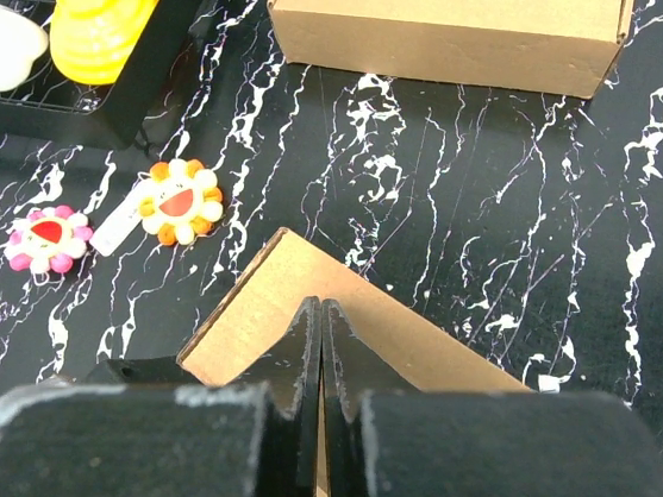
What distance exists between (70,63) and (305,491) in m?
0.466

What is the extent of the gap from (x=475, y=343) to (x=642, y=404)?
0.340 feet

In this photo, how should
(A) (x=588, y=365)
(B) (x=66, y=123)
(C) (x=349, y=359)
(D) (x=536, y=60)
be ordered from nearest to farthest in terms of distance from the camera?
(C) (x=349, y=359) < (A) (x=588, y=365) < (D) (x=536, y=60) < (B) (x=66, y=123)

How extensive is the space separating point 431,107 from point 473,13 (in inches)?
2.97

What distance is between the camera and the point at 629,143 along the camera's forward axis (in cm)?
34.6

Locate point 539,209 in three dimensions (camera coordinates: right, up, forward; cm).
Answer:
(15.1, 2.8, 34.0)

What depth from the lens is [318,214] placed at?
1.206 feet

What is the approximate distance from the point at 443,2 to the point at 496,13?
0.040 metres

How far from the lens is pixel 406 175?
36.7cm

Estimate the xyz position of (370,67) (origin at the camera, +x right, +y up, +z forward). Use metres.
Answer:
(0.034, 0.156, 0.399)

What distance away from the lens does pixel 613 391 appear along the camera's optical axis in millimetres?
291

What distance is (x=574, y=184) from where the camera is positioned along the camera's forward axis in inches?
13.46

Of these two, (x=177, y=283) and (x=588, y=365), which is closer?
(x=588, y=365)

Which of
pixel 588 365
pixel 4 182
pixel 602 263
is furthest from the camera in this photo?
pixel 4 182

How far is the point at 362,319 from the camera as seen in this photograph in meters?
0.140

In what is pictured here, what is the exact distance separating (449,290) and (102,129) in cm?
29.4

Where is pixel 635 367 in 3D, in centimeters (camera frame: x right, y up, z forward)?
(19.2, -7.6, 29.3)

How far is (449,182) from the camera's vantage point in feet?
1.177

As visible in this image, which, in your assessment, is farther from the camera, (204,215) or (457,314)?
(204,215)

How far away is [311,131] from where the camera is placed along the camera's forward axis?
0.396 m

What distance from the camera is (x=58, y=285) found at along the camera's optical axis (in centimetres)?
38.4

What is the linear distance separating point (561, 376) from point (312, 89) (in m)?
0.299

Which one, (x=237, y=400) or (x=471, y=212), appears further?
(x=471, y=212)
